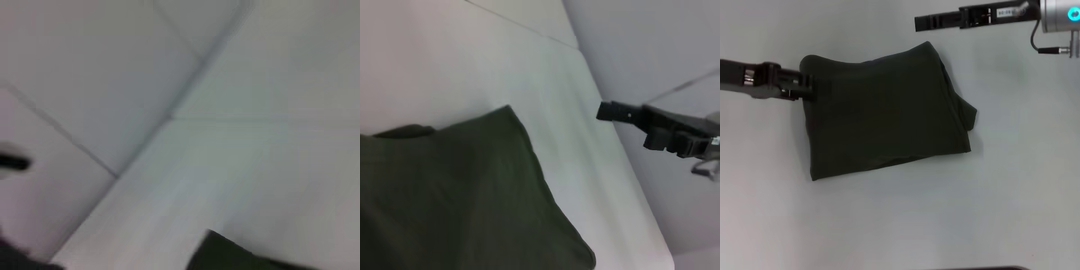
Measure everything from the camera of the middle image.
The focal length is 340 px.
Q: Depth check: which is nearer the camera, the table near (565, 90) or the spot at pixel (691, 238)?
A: The table near (565, 90).
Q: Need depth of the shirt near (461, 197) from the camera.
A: Roughly 32.9 centimetres.
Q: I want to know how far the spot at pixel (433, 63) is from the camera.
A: Roughly 38.2 centimetres.
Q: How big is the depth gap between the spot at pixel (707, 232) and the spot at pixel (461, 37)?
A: Roughly 36.6 centimetres.
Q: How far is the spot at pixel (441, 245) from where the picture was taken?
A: Roughly 28.8 centimetres.
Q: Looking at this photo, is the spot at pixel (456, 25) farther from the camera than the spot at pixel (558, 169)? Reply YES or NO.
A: NO.
